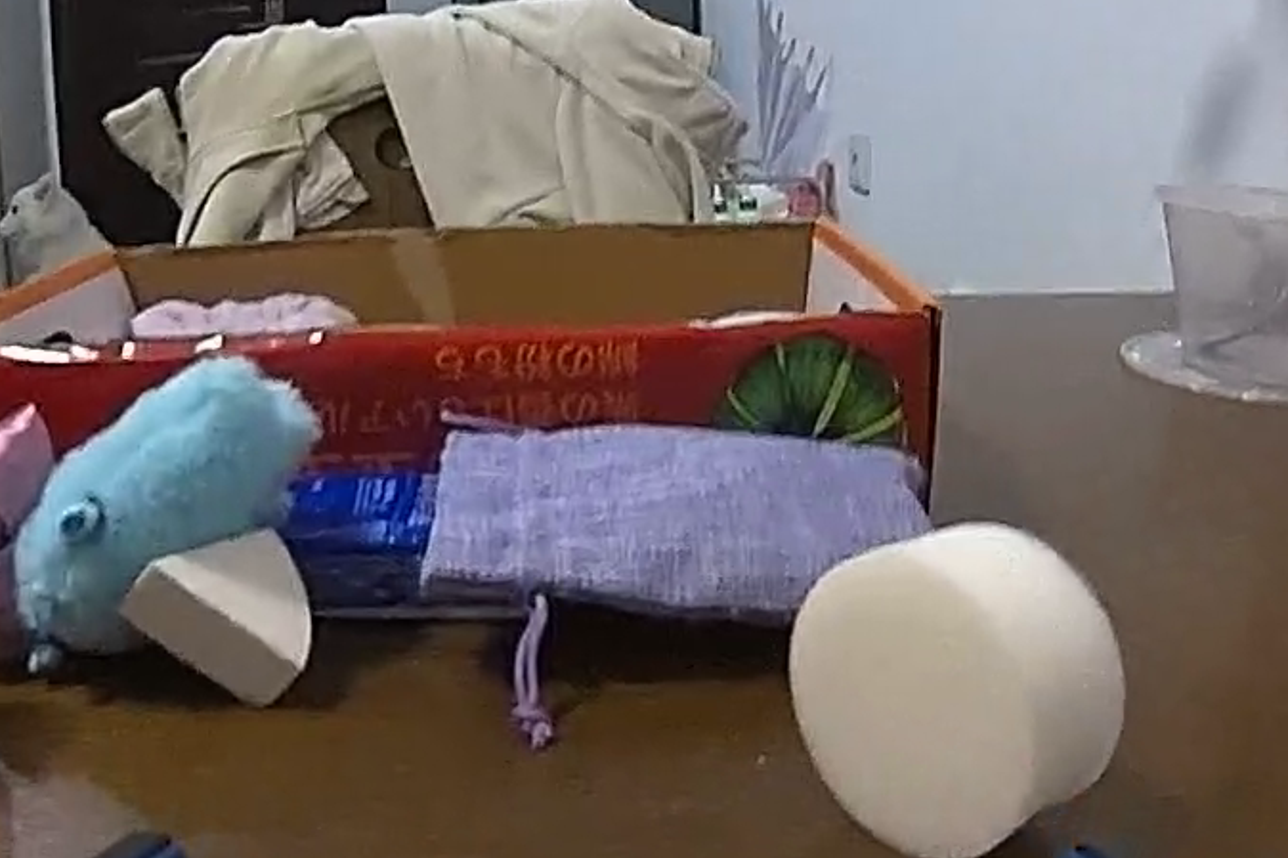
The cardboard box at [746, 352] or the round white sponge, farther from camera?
The cardboard box is the more distant one.
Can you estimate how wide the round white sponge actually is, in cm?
6.2 cm wide.
